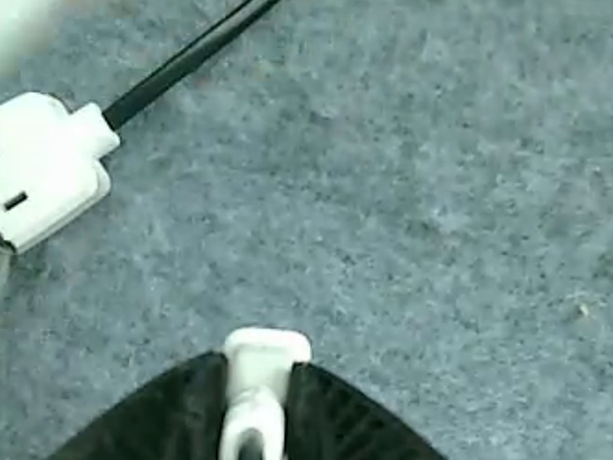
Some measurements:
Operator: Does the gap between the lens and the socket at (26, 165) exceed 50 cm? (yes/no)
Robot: no
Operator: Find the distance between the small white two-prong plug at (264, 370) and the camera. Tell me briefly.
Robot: 13.5 cm, roughly.
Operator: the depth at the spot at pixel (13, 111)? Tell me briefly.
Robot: Depth: 18.6 cm.
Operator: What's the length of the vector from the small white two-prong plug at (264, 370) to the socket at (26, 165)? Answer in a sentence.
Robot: It comes to 8.4 cm.
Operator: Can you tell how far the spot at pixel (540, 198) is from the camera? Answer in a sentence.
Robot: It's 21.0 cm away.
